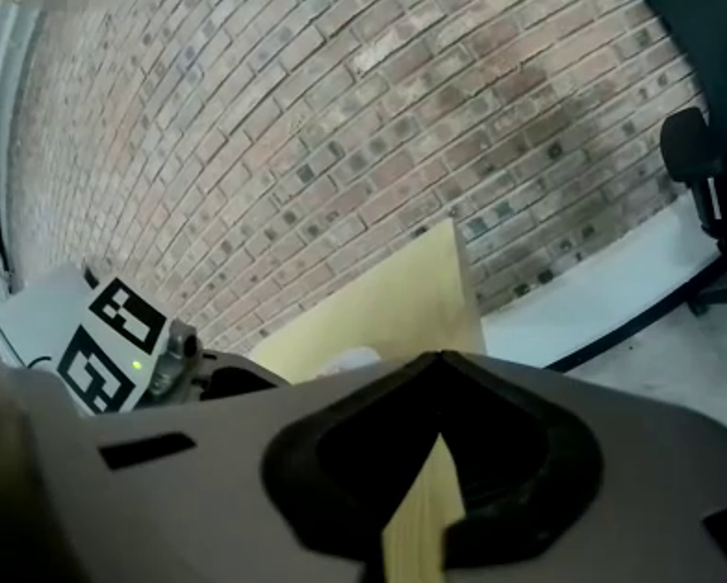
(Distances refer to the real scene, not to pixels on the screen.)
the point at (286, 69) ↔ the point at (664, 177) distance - 100.7 cm.
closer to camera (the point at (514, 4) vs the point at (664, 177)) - The point at (514, 4).
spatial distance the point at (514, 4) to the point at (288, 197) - 71.4 cm.
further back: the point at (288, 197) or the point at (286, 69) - The point at (288, 197).
